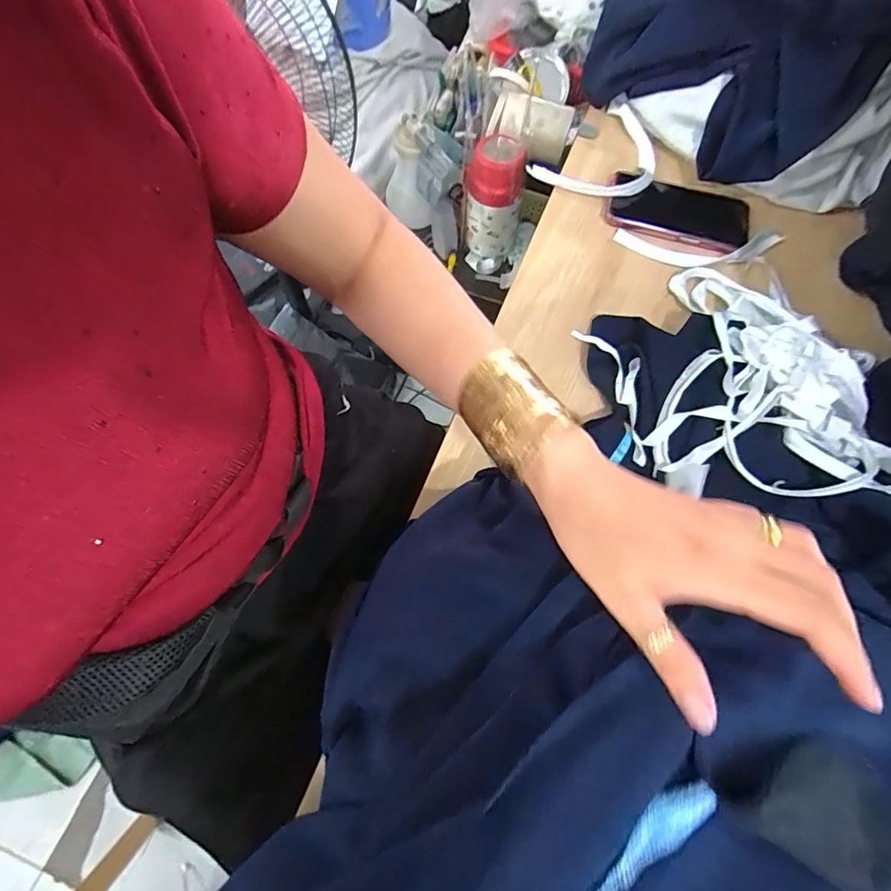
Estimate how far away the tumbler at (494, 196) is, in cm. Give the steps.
Edges: (496, 134), (488, 276)
Actual size ≈ 25.9 cm
Size in the image = √((496 − 488)² + (276 − 134)²) = 142 px
Focal length ≈ 470 px
Depth = focal length × actual size / size in the image = 470 × 25.9 / 142 = 85.7 cm
